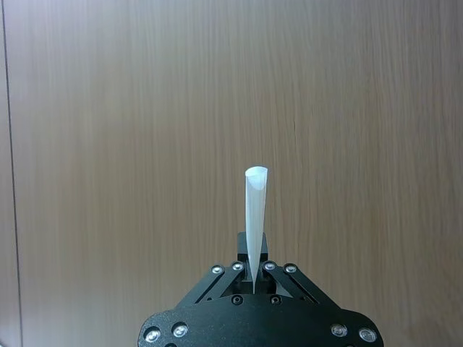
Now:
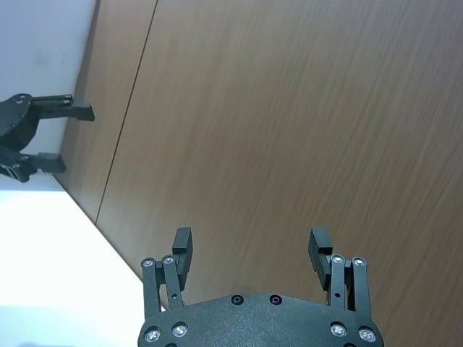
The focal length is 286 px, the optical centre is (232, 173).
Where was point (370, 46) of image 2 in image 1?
[198, 100]
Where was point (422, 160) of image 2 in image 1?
[280, 202]
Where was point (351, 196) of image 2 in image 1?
[236, 258]
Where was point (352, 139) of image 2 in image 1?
[216, 198]
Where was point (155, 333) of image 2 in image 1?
on the gripper
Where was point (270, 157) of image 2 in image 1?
[154, 236]
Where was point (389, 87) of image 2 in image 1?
[227, 137]
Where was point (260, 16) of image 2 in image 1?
[99, 94]
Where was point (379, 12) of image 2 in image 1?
[193, 66]
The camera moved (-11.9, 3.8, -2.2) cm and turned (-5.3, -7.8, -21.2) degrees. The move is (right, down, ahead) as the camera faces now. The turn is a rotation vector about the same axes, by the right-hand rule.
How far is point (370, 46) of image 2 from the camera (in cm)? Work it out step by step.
In image 1: (198, 100)
Lens distortion: small
Corrected for the turn = (198, 100) rotated by (5.3, 7.8, 21.2) degrees = (270, 71)
Disparity in x = 270 − 370 = -100 px
Pixels from centre = 270 − 232 = 38 px
Depth = (focal length × move right − pixels from centre × move ahead) / disparity = (286 × (-11.9) − 38 × (-2.2)) / (-100) = (-3403.4 − (-83.6)) / (-100) = -3319.8 / (-100) = 33.2 cm
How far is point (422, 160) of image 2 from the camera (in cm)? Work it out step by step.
In image 1: (280, 202)
Lens distortion: small
Corrected for the turn = (280, 202) rotated by (5.3, 7.8, 21.2) degrees = (310, 199)
Disparity in x = 310 − 422 = -112 px
Pixels from centre = 310 − 232 = 78 px
Depth = (focal length × move right − pixels from centre × move ahead) / disparity = (286 × (-11.9) − 78 × (-2.2)) / (-112) = (-3403.4 − (-171.6)) / (-112) = -3231.8 / (-112) = 28.9 cm
